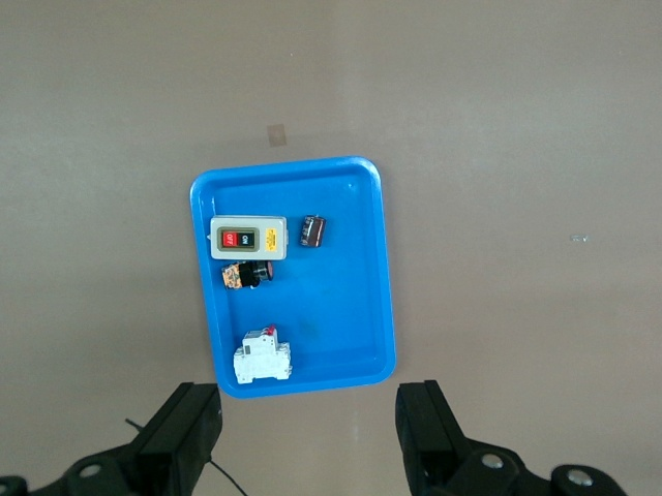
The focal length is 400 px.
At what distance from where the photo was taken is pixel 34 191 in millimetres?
566

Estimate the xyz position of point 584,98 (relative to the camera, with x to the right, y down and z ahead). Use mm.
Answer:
(364, -223, 576)

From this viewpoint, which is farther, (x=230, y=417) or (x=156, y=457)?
(x=230, y=417)

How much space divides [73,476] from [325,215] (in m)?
0.478

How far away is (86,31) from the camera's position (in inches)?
21.27

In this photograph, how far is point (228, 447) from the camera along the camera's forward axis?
2.071 ft

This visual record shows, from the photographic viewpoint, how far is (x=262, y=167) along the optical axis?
21.68 inches

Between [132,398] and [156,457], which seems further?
[132,398]

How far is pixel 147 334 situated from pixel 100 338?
70 mm

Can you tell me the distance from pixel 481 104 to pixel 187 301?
0.516 metres

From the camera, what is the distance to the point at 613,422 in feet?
2.129

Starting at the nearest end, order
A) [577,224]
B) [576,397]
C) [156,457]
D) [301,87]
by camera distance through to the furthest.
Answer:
[156,457] → [301,87] → [577,224] → [576,397]

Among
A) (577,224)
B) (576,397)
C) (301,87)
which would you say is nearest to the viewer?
(301,87)

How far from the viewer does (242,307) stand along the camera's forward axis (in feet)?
1.968

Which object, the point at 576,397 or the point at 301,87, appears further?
the point at 576,397

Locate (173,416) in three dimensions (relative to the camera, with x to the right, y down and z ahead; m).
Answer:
(-0.073, 0.075, 0.181)

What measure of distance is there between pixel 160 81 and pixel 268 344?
398mm

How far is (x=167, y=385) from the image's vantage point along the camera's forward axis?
24.14 inches

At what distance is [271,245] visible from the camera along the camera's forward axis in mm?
537

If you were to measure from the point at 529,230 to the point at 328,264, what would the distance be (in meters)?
0.306

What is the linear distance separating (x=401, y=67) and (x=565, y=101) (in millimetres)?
244

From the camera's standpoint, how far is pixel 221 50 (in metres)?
0.550

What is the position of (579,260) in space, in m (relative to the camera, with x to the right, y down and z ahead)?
(0.376, 0.013, 0.609)
